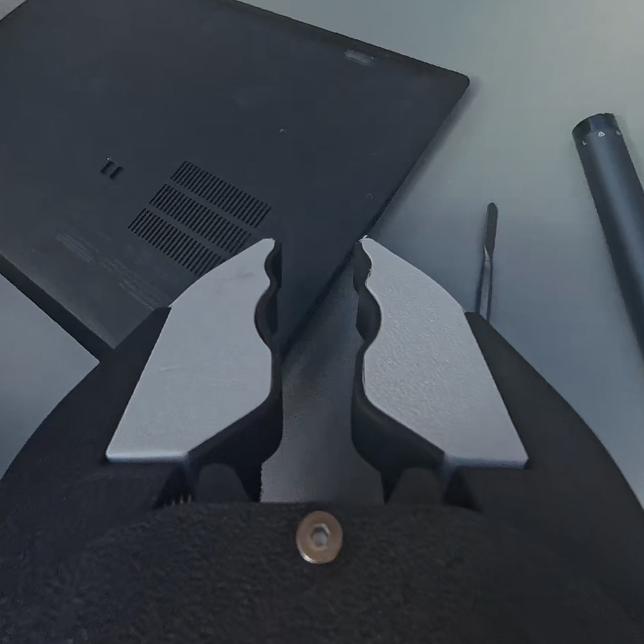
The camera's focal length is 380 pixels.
Need to know how much deeper the point at column 104, row 337 is than the point at column 566, row 537. Answer: ~11.2 cm.
What is the depth value of the point at column 174, row 552? Answer: ~5.2 cm.
distance camera the laptop at column 168, row 127 Answer: ~19.4 cm.
Which is the more distant of the point at column 304, row 373 and the point at column 219, row 363? Answer: The point at column 304, row 373.
What distance separates the laptop at column 168, row 127 from the point at column 139, row 378? Answer: ~17.1 cm.
What's the distance from my viewpoint to the point at column 139, row 378? Answer: ~7.7 cm.
does the camera sit more than 30 cm from the point at column 77, row 133 Answer: No.
